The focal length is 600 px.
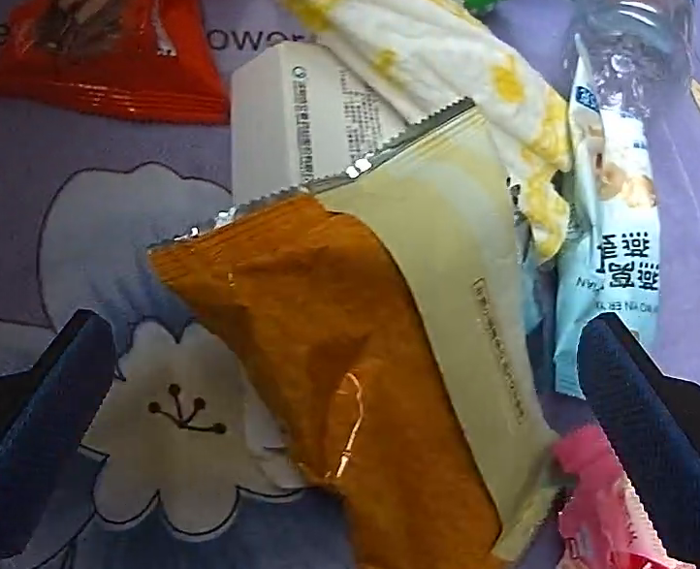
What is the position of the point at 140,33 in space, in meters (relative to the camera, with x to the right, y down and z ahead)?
(-0.065, -0.075, 0.163)

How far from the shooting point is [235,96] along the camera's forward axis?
0.19 meters

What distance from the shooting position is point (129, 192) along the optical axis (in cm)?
17.7

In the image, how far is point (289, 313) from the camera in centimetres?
12.3

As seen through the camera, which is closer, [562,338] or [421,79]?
[421,79]

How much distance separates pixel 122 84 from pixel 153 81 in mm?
10

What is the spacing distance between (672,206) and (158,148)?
23.4 cm

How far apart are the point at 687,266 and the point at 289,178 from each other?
19.6cm

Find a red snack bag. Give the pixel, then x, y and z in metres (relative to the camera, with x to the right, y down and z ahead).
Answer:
(117,4), at (-0.074, -0.086, 0.162)

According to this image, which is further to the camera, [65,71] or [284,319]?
[65,71]

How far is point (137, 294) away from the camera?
0.17m

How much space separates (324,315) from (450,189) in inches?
1.76

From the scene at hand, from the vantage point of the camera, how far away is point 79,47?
16.3 cm

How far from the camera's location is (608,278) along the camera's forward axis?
0.19 meters

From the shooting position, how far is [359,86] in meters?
0.18

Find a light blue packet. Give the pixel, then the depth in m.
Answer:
(612, 227), 0.197 m

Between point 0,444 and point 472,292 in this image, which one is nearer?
point 0,444

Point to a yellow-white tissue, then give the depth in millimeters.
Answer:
(428,33), 162 millimeters

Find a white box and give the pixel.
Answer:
(302,120)

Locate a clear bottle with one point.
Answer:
[636,14]

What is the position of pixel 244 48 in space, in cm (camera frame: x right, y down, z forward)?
(-4.0, -8.8, 20.9)

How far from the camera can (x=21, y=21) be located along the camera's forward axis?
163mm
